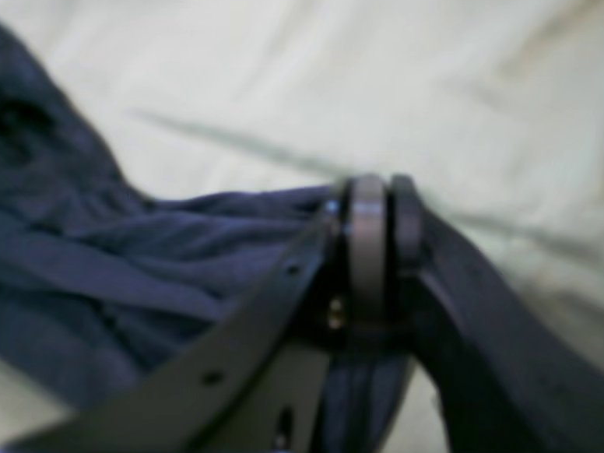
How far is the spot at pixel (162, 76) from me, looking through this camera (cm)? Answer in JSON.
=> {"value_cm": 28.0}
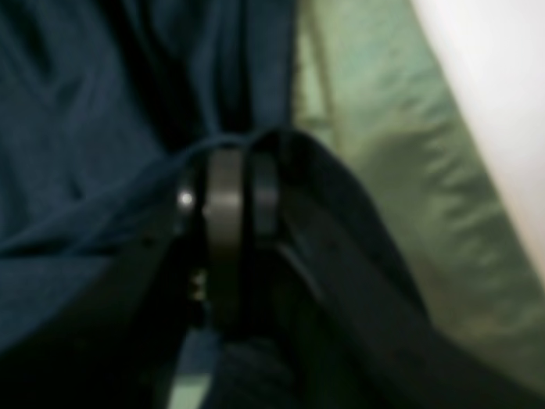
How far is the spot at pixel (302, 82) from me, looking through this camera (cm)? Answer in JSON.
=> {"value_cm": 14.6}
